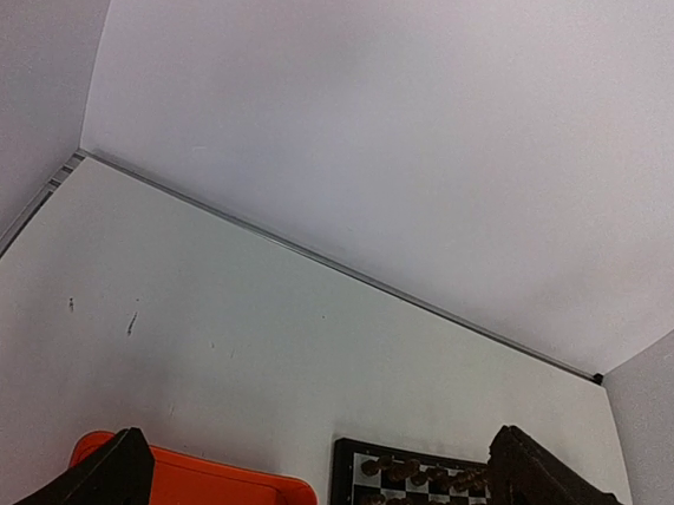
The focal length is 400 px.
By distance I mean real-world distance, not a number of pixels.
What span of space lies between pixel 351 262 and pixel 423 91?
26.6 cm

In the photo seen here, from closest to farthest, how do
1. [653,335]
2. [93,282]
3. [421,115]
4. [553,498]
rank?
1. [553,498]
2. [93,282]
3. [421,115]
4. [653,335]

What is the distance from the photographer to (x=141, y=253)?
1.294 ft

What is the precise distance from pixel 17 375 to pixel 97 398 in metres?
0.074

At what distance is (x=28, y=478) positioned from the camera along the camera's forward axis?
0.207 meters

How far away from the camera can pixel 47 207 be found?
14.09 inches

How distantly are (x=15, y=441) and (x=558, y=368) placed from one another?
3.005 feet

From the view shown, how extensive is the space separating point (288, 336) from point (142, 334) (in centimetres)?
15.8

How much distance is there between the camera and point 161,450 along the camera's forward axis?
23.9cm

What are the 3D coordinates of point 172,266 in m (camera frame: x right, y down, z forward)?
(-0.176, 0.015, 0.407)

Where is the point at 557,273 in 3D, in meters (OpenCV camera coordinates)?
(0.350, 0.033, 0.573)

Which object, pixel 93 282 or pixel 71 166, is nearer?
pixel 93 282

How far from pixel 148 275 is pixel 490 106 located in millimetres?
408

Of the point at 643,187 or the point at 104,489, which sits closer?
the point at 104,489

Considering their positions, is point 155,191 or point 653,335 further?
point 653,335

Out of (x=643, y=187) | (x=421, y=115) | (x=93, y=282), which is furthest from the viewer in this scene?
(x=643, y=187)

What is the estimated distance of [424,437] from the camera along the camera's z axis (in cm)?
43.6

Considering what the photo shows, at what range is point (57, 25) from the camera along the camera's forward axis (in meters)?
0.257

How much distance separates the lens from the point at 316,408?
1.283 ft

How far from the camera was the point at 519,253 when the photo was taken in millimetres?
548

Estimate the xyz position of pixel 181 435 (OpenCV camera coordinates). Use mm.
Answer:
(-132, 158, 302)

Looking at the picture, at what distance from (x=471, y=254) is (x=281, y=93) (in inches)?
13.36

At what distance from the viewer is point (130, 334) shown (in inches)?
13.15
